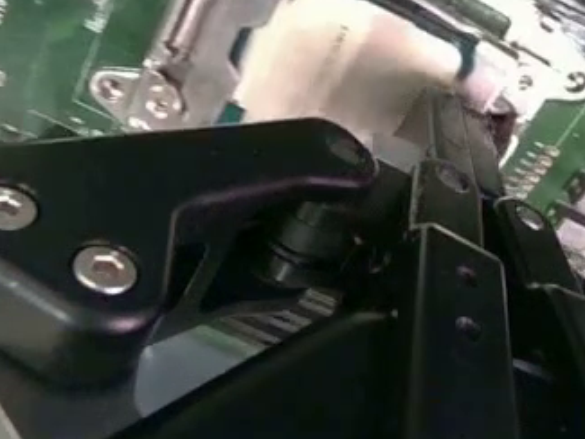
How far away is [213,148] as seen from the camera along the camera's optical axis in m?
0.100

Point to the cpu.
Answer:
(344, 56)

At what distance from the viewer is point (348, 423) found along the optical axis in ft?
0.245

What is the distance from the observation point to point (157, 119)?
0.175 meters

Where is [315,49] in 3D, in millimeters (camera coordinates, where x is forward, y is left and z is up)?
(157, -5, 38)

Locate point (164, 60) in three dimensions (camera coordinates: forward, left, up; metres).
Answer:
(0.165, 0.029, 0.036)

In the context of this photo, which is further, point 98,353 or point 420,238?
point 420,238

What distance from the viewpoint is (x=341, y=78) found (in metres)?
0.161

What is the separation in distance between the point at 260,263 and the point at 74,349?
4.3 cm

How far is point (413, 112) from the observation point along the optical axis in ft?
0.527

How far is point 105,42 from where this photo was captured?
0.561 feet

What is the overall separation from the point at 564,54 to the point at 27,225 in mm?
124

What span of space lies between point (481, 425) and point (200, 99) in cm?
11.6

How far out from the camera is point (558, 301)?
9.8cm

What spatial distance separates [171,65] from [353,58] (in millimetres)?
42

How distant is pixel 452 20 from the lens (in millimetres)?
152

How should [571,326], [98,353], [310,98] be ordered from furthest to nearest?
[310,98] > [571,326] > [98,353]

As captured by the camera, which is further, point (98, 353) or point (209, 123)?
point (209, 123)
